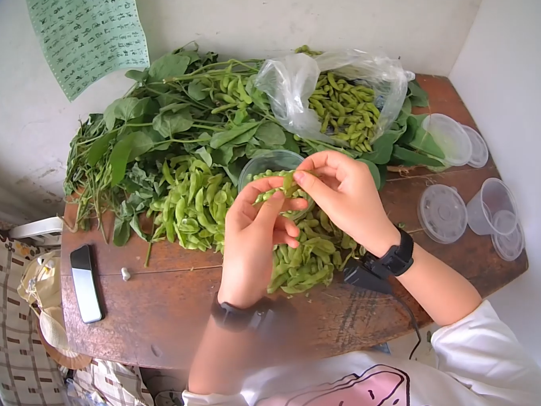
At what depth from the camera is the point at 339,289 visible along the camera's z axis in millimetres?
367

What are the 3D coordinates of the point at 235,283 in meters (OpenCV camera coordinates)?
(-0.039, 0.085, 0.248)

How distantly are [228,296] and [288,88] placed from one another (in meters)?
0.289

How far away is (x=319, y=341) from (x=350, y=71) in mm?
521

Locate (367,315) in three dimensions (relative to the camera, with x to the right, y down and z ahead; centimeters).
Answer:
(15.1, 18.5, 34.4)

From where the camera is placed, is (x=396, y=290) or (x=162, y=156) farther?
(x=162, y=156)

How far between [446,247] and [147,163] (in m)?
0.590

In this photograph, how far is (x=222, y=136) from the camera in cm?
38.3

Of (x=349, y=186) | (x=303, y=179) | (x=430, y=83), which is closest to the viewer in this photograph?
(x=349, y=186)

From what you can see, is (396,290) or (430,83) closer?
(396,290)

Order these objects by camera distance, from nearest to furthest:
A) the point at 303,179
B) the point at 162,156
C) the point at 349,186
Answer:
the point at 349,186 < the point at 303,179 < the point at 162,156

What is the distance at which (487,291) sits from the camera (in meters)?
0.318

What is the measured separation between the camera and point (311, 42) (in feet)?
1.493

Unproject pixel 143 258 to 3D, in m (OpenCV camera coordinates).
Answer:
(-0.241, 0.101, 0.405)

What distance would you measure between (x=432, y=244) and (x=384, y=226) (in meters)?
0.223

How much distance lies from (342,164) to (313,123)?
0.130 metres

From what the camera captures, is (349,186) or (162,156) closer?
(349,186)

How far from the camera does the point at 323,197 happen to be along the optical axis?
0.261m

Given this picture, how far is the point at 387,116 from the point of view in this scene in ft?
1.335

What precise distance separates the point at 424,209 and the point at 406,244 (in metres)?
0.195

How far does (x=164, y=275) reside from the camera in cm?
40.0

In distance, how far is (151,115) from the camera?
39.5 cm

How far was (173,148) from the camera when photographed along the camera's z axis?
0.463 meters
